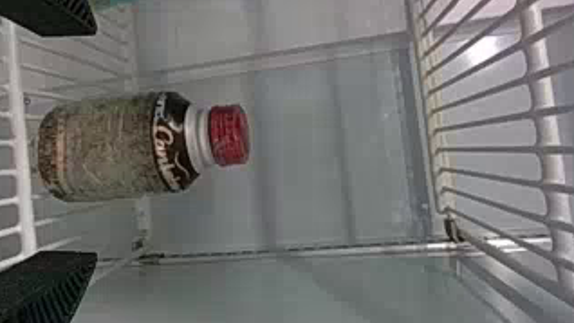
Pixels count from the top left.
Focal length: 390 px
From where the picture was taken, the bottle located at (125, 147) is about 0.23 m away.
At its longest, the bottle located at (125, 147) measures roughly 0.13 m.
To fit around the bottle located at (125, 147), the fingers should spread 0.06 m.
